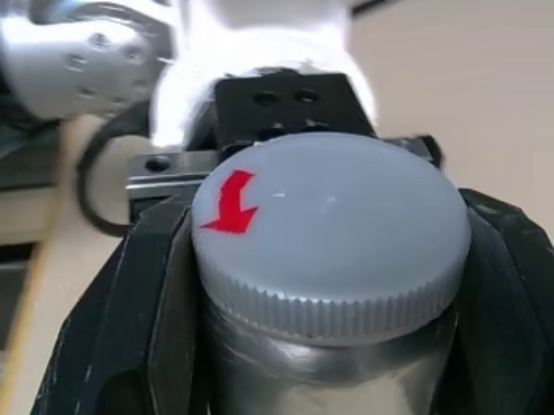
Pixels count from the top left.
I need the actual distance from pixel (133, 3) to the grey screw cap at (331, 230), not the on-screen one. In centimetres, please.
=> About 16 centimeters, straight-line.
Determine whether the grey screw cap at (331, 230) is located at a distance greater than 19 centimeters from the camera.
=> No.
5.4 centimeters: is pixel (322, 153) farther than that from the camera?
=> Yes.
Looking at this photo, what's the depth of pixel (169, 216) (centimetres)?
=> Close to 11 centimeters.
In this picture, how far from the camera is pixel (375, 411) (centimetres)?
=> 11 centimeters.
What distance separates pixel (203, 306) from the camera (centimetres)?
=> 11 centimeters or so.
How far into the scene is pixel (237, 266), counting from the camera (centimetres)?
=> Somewhere near 10 centimeters.
